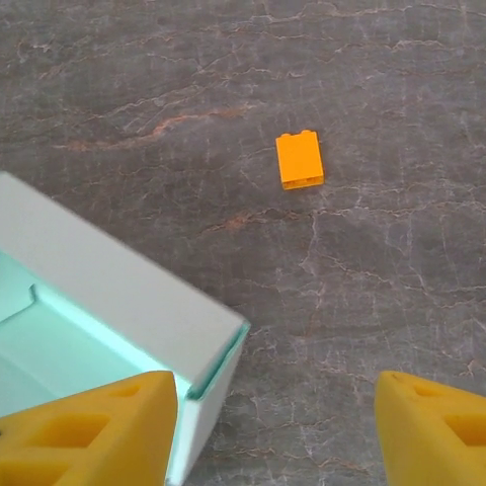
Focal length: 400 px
How do I reposition the tool tip sideways and up or down so it's aimed at the small orange block near (298, 151)?

1.8 centimetres to the right, 0.1 centimetres up

How far sideways must you move the gripper to be aligned with the box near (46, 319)?

15.0 centimetres to the left

Does the TCP fall short of the box after 20 centimetres along its heading? Write 1 for yes and 0 for no.

0

